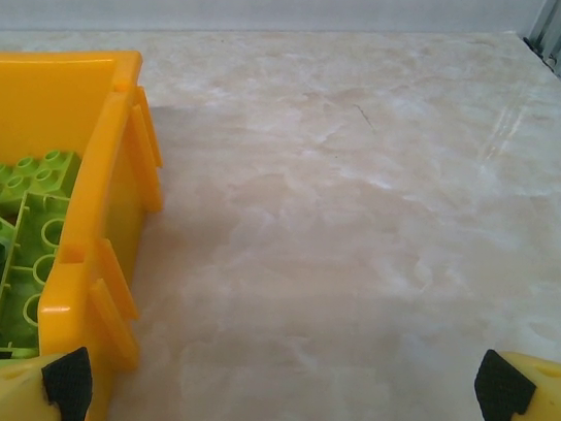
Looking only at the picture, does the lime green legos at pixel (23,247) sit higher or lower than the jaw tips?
higher

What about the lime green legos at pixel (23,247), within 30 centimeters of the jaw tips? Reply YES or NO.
YES

